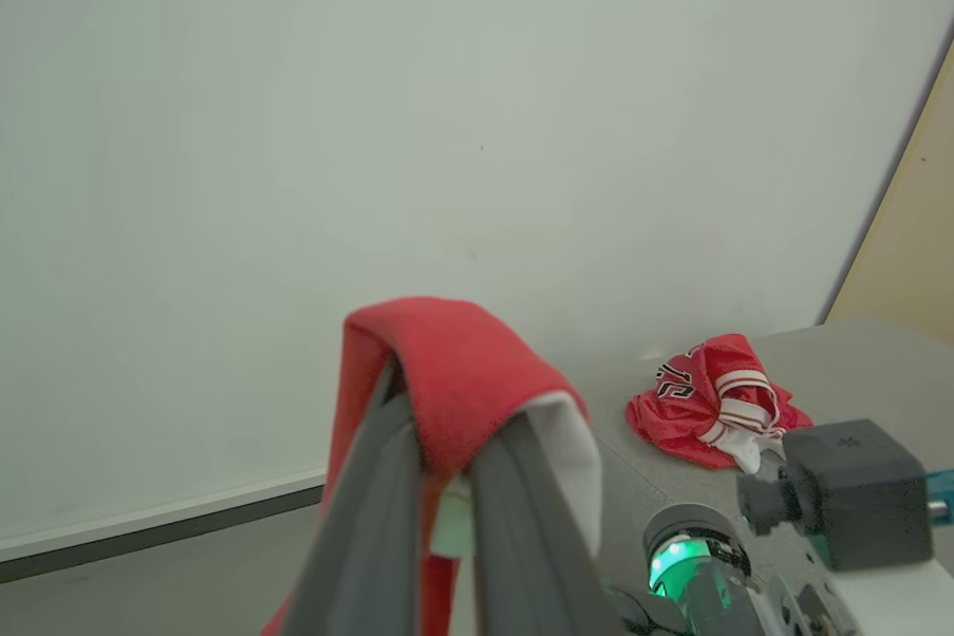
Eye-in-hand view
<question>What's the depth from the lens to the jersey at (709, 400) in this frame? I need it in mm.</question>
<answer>553mm or so.</answer>
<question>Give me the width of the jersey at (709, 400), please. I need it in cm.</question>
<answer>13.3cm or so.</answer>
